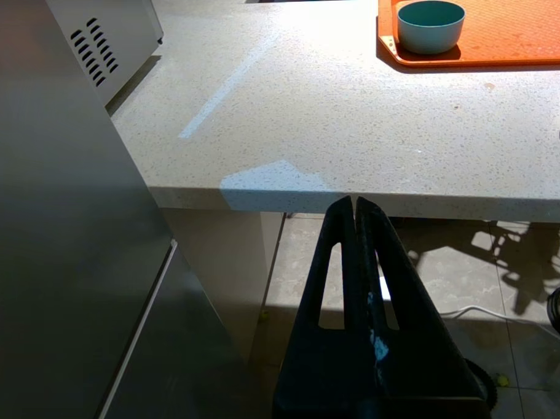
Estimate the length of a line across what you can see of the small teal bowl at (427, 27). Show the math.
True size ≈ 9.8 cm
Edges: (398, 27), (461, 27)
Apparent size = 461 - 398 = 63 px
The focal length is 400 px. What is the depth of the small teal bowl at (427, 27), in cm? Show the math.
Distance = focal length · true size / apparent size = 400 · 9.8 / 63 = 62.2 cm
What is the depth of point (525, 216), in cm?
46.1
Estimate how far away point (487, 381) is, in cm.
107.1
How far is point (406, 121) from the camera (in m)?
0.550
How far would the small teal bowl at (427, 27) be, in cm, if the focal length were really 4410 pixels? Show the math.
Distance = focal length · true size / apparent size = 4410 · 9.8 / 63 = 686.0 cm
